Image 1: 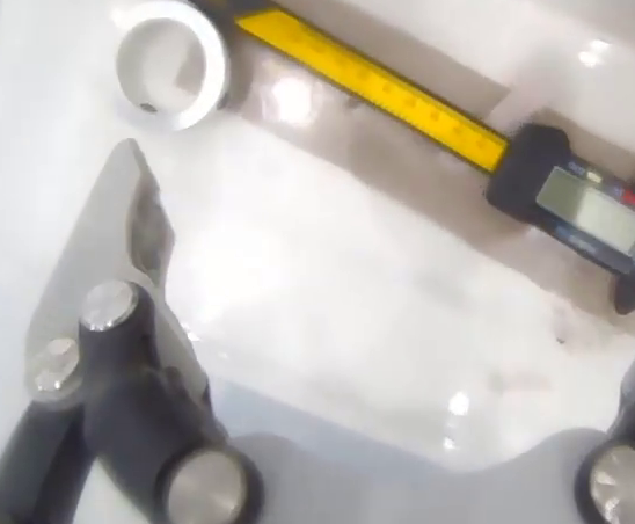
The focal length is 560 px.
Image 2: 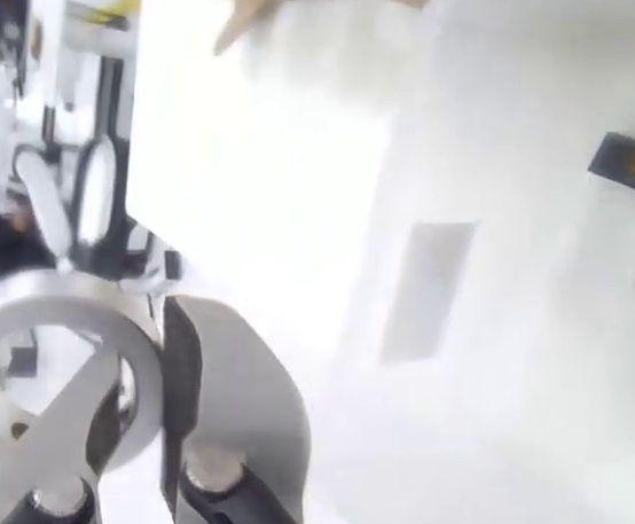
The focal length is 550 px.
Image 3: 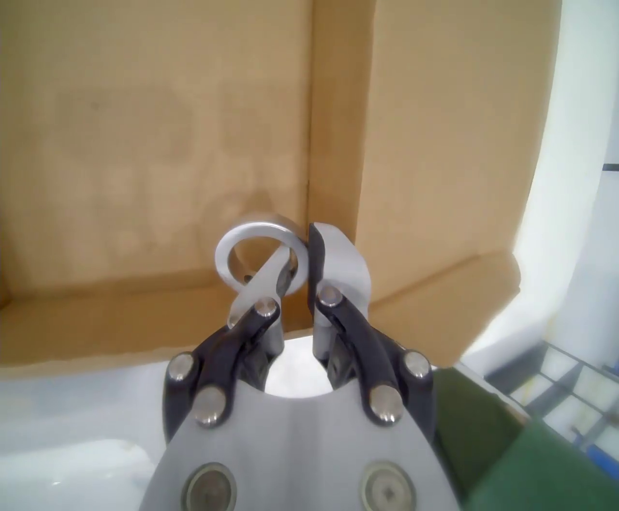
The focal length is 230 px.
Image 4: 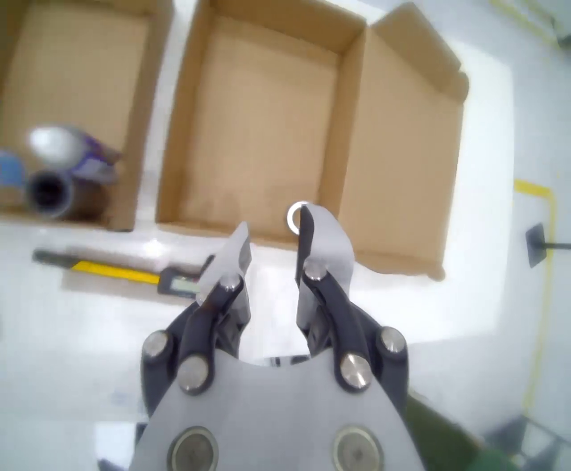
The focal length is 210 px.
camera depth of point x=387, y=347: 67 mm
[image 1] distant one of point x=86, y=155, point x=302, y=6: point x=86, y=155
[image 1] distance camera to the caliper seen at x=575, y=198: 184 mm
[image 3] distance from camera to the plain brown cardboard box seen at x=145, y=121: 132 mm
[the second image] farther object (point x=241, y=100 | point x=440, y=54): point x=241, y=100
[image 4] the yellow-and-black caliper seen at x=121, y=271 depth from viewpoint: 268 mm
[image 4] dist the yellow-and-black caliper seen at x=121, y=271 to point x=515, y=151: 793 mm
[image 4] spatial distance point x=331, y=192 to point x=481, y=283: 404 mm
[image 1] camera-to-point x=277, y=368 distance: 247 mm
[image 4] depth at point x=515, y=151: 449 mm
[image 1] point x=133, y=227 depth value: 106 mm
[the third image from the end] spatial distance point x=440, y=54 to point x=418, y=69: 8 mm
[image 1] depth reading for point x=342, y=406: 245 mm
